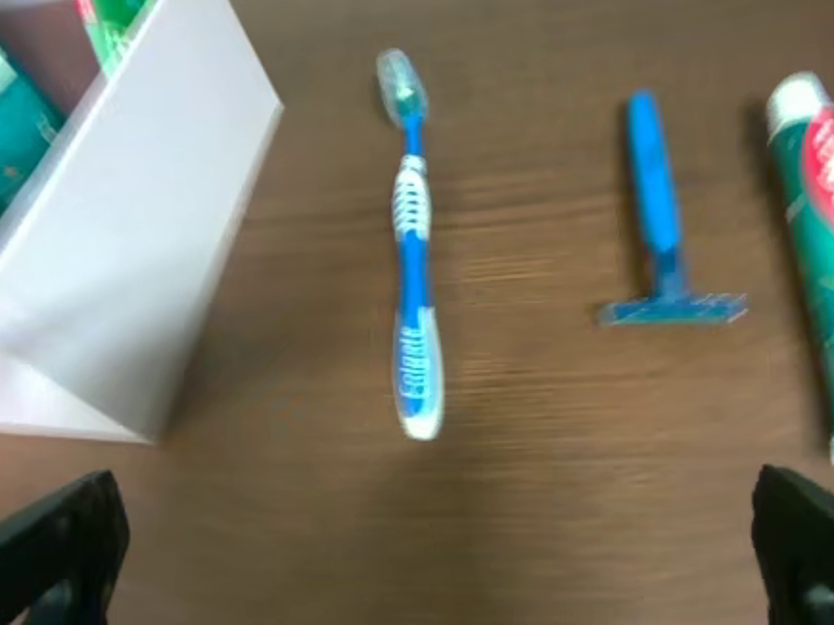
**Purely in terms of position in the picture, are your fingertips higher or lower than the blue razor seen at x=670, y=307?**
Lower

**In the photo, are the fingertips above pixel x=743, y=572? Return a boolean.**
True

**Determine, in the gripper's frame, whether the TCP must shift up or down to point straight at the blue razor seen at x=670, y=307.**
Down

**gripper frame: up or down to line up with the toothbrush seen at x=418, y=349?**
Down

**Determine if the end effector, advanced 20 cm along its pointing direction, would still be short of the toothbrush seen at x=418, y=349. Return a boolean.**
False

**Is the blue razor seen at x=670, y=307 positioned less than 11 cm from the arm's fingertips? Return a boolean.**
False

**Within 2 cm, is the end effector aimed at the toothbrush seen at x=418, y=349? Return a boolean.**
False

